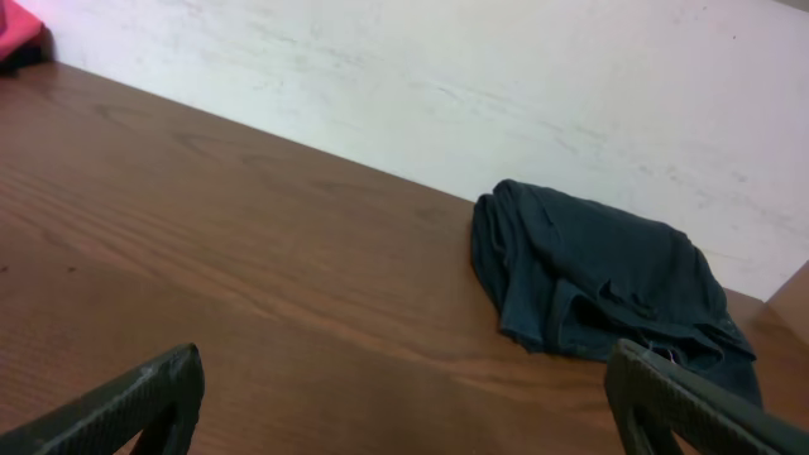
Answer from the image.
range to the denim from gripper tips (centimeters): 36.6
